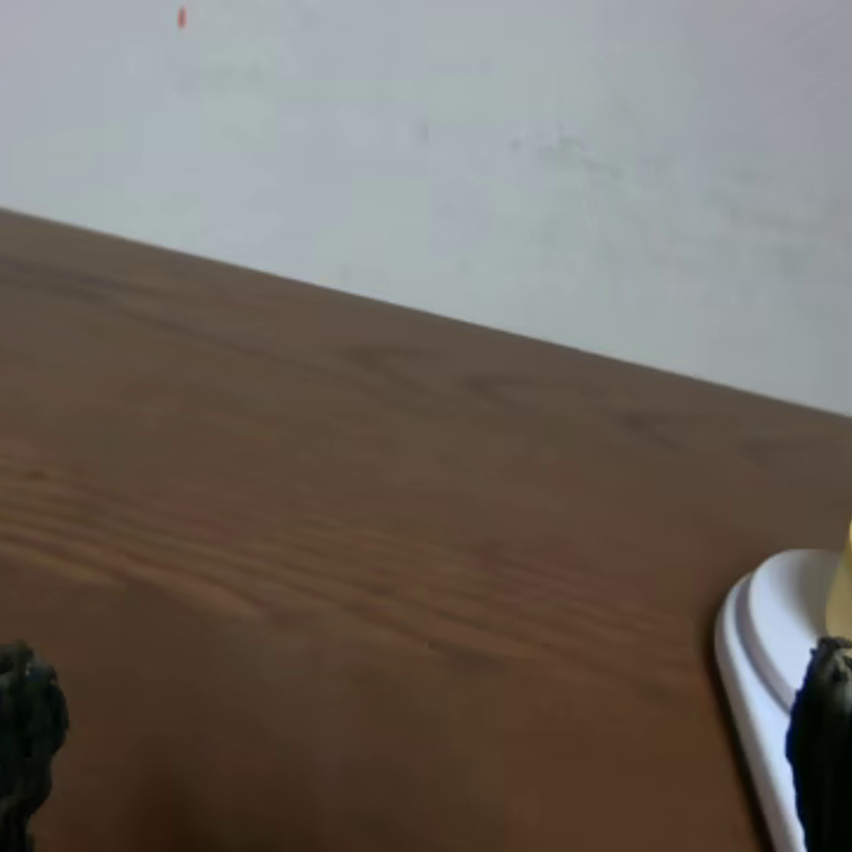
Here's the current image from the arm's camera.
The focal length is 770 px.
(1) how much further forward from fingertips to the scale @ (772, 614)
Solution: Approx. 186 millimetres.
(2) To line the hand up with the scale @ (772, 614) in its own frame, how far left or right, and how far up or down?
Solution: Shift 143 millimetres right and 141 millimetres down.
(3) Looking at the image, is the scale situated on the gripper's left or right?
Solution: That's right.
